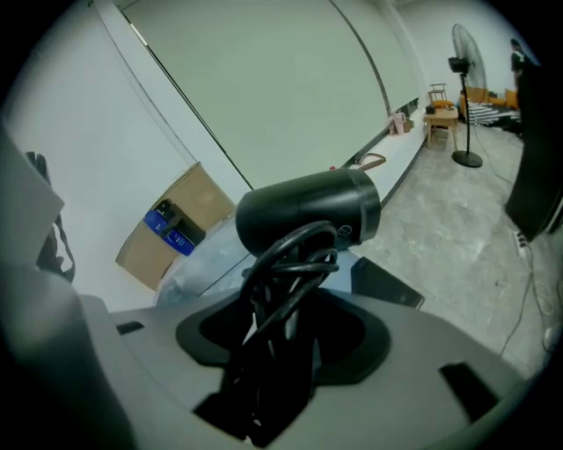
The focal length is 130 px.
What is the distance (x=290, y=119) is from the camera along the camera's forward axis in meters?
0.655

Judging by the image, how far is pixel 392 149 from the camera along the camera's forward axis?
0.939m

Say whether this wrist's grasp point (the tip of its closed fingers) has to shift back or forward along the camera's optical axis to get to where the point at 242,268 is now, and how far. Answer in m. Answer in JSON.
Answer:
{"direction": "forward", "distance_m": 0.287}

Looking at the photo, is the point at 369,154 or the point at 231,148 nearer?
the point at 231,148

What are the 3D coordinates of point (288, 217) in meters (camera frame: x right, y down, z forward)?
(0.005, -0.004, 0.105)

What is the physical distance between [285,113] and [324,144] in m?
0.329

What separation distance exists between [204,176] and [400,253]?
1167mm

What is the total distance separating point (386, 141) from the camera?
1.073 meters

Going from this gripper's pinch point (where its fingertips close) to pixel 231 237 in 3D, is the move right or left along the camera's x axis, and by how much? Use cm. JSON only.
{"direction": "left", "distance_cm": 14.2}

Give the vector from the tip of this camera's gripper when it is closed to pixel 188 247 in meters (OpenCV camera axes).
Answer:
(-0.287, 0.025, 0.262)

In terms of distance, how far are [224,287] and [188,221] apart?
0.772 feet

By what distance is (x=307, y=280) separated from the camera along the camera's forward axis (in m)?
0.090

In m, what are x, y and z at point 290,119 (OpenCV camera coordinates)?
(0.054, -0.603, 0.653)

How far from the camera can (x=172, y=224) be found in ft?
0.880

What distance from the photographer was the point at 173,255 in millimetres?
442

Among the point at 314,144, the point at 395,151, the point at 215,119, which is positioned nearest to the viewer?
the point at 215,119

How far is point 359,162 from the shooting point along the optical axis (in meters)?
0.994

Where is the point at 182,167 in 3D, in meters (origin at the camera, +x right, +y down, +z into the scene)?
(-0.353, -0.199, 0.390)

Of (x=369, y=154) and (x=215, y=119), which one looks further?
(x=369, y=154)

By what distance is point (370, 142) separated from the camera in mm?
1025

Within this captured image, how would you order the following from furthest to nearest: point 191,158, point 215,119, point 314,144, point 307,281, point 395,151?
point 395,151, point 314,144, point 215,119, point 191,158, point 307,281

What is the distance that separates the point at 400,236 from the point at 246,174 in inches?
43.99

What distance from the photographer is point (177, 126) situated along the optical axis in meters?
0.317

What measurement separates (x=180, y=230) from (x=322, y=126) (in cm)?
97.2

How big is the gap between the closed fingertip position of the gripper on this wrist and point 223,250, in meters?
0.329

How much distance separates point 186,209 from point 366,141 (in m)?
1.418

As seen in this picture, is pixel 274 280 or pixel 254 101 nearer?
pixel 274 280
